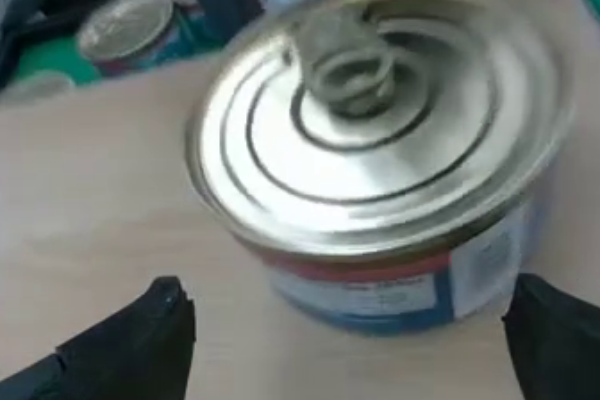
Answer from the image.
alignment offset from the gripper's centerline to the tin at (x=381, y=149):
right 0.8cm; up 2.4cm
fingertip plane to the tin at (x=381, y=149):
2.6cm
